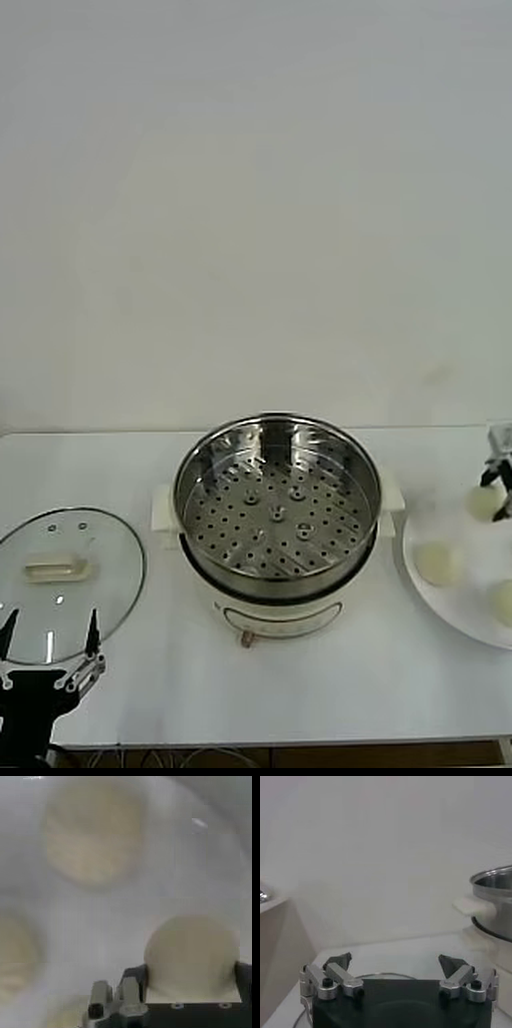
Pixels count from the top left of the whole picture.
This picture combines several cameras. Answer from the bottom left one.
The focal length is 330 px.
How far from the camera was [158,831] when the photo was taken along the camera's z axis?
0.927ft

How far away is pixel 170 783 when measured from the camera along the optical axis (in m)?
0.267

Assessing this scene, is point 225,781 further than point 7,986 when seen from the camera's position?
Yes

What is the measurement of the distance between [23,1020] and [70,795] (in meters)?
0.189

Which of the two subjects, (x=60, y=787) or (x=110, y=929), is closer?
(x=60, y=787)

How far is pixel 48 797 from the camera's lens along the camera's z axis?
0.270 meters

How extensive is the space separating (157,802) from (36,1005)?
197 millimetres

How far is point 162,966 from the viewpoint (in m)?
0.220

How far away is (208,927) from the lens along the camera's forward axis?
221mm

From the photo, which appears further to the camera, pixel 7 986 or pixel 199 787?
pixel 199 787

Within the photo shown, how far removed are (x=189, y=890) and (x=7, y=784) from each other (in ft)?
0.547

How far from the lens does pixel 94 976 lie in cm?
29.5

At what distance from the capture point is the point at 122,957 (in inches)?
11.63

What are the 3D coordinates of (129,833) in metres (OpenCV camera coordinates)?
(0.004, -0.058, 0.283)

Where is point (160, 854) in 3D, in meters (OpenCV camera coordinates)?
(0.031, -0.041, 0.288)

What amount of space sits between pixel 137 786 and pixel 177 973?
0.152 m

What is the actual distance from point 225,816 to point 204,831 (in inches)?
1.52

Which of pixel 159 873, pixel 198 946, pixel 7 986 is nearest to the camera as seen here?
pixel 198 946

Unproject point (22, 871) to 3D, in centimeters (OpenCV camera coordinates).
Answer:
(-8.2, -2.4, 28.2)

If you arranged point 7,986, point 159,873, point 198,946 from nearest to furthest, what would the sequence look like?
point 198,946
point 7,986
point 159,873

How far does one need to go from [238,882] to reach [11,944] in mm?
197

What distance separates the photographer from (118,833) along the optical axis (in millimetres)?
283

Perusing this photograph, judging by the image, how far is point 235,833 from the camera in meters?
0.299
